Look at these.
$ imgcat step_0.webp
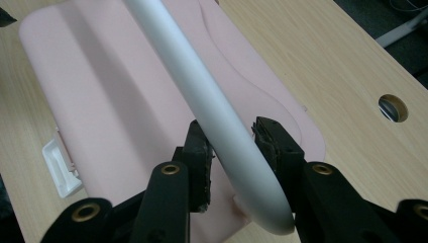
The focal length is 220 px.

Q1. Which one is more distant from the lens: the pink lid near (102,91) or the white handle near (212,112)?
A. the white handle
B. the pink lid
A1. B

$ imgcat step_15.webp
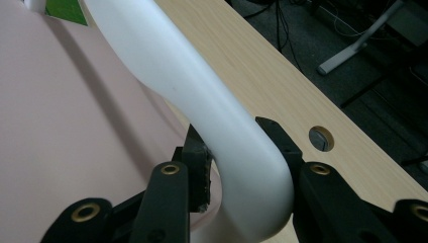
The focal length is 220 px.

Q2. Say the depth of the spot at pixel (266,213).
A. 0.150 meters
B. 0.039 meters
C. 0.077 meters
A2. C

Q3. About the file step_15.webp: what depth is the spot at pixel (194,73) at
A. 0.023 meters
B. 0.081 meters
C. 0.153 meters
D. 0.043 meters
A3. B

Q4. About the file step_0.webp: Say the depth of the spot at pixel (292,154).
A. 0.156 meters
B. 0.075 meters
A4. B

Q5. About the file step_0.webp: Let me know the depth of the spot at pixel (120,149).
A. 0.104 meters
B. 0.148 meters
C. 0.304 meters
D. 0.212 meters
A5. B

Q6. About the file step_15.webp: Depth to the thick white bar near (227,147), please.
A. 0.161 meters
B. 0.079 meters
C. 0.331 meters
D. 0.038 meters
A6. B

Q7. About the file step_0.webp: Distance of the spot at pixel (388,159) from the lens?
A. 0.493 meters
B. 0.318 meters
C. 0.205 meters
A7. B

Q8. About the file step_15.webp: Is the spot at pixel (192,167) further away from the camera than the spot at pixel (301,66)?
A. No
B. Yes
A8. A

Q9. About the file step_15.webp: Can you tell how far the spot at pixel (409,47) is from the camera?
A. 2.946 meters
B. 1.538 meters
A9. B

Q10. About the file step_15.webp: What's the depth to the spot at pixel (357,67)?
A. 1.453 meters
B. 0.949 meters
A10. A

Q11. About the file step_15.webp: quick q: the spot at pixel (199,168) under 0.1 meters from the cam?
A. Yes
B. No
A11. A

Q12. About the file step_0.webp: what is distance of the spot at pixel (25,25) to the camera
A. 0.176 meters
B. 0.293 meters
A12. A

